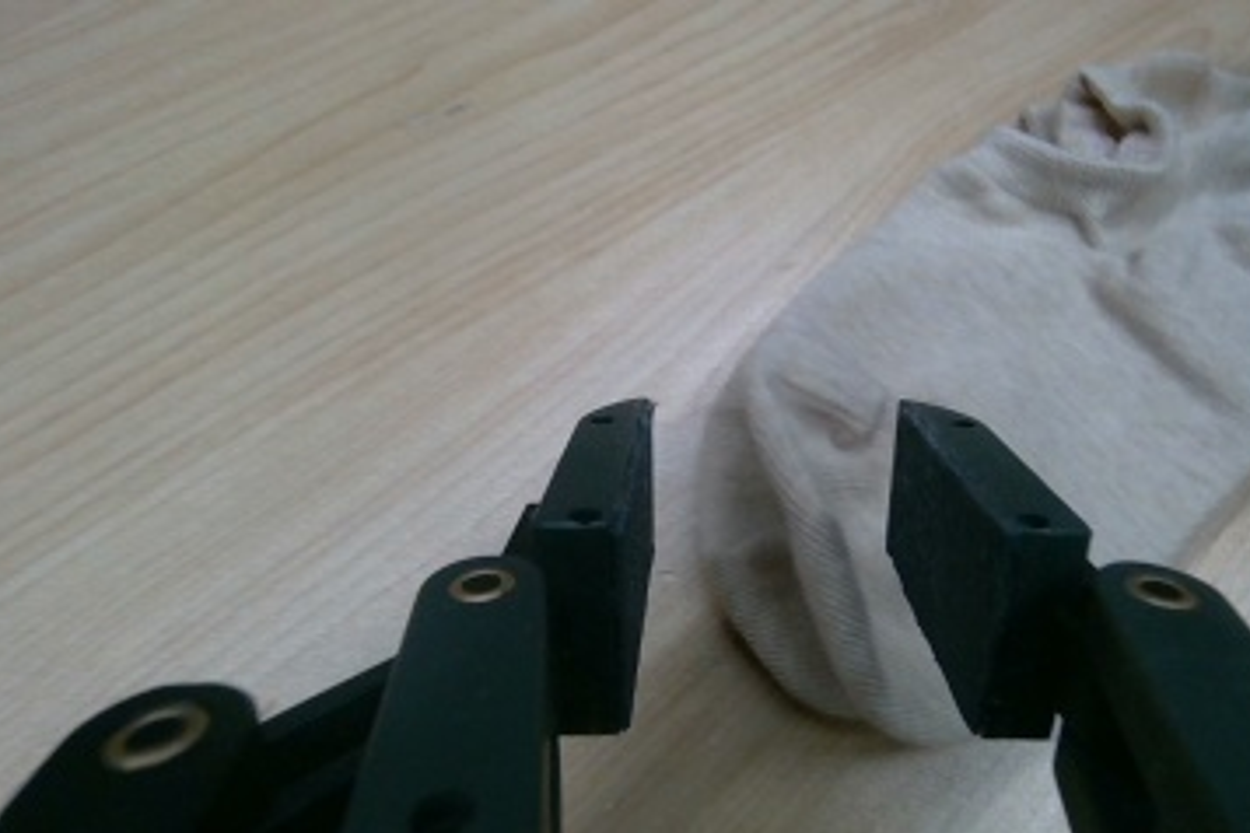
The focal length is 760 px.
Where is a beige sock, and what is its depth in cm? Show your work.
Position in the image: (1094, 295)
Endpoints: (894, 212), (1189, 536)
Size in pixels = sqrt((1189 - 894)^2 + (536 - 212)^2) = 438 px
True size: about 8.8 cm
Depth = focal length * true size / size in pixels = 760 * 8.8 / 438 = 15.3 cm
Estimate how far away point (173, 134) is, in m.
0.185
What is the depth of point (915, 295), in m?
0.155
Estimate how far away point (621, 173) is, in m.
0.184
